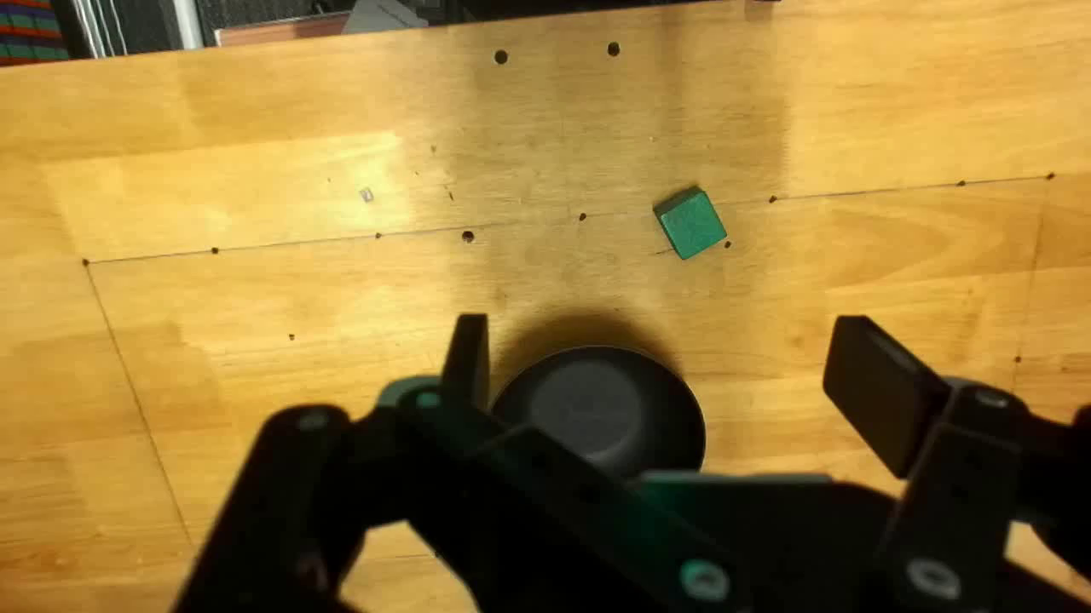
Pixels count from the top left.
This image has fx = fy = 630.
What depth would a depth sensor at the camera report for the black bowl?
It's roughly 541 millimeters from the lens.
Can you estimate how wide the green block actually is?
Roughly 42 millimeters.
